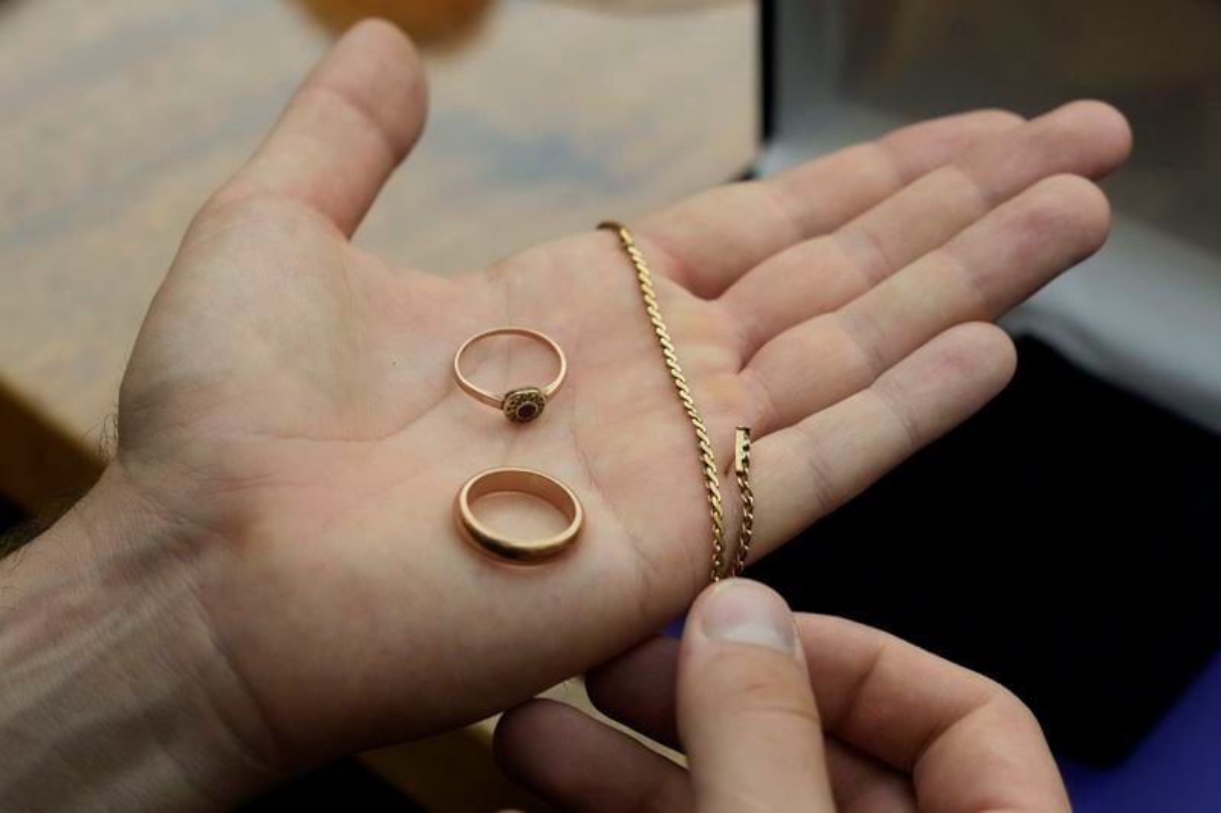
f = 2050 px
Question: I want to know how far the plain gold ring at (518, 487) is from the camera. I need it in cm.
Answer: 34.3 centimeters

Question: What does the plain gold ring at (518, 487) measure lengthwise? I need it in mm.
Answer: 21 millimeters

